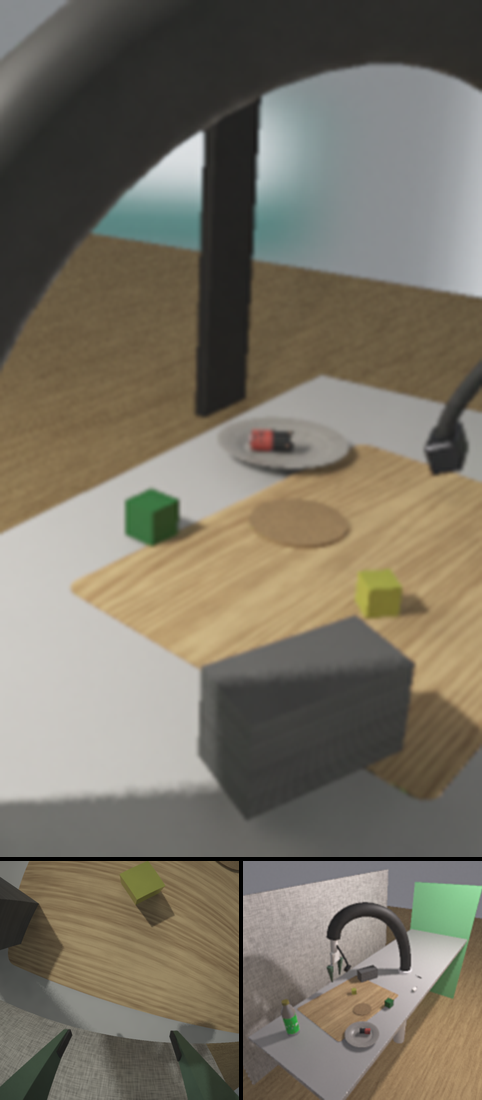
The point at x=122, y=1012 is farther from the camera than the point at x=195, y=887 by 7.0 cm.
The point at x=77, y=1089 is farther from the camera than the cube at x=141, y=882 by 22.8 cm.
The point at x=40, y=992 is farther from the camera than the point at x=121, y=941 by 3.6 cm.
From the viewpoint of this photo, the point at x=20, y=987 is 17.5 cm away.
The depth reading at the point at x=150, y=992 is 15.9 cm.
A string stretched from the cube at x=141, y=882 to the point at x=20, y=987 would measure 21.6 cm.
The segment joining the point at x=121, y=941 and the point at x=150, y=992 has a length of 6.9 cm.
